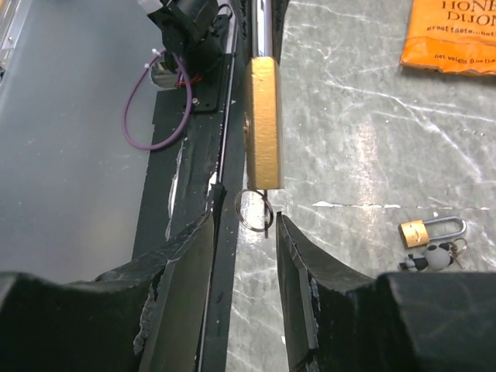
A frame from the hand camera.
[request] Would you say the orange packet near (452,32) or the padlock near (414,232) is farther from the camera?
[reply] The orange packet
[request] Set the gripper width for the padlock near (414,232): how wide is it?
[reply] 2.5 cm
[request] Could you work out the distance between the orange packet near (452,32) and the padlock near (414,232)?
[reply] 29.3 cm
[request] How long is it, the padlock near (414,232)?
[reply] 7.9 cm
